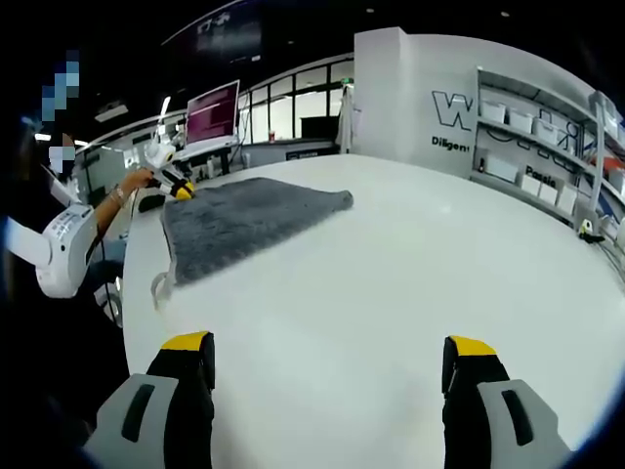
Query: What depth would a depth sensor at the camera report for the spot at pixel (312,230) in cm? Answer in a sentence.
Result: From the lens, the spot at pixel (312,230) is about 32.1 cm away.
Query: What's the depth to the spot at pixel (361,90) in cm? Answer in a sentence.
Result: The spot at pixel (361,90) appears at a camera distance of 224.3 cm.
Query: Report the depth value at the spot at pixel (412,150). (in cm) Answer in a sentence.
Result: The estimated depth of the spot at pixel (412,150) from the camera is 233.3 cm.
